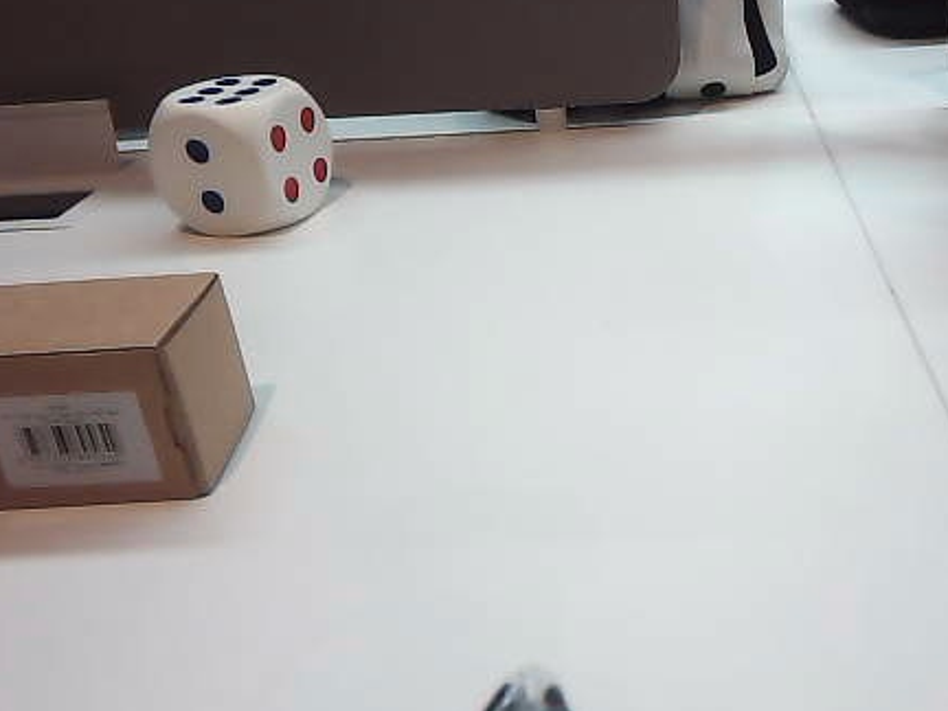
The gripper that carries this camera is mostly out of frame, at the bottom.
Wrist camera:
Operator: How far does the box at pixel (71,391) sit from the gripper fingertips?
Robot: 0.329 m.
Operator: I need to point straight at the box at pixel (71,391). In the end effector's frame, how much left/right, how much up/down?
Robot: 0.196 m left; 0.137 m down.
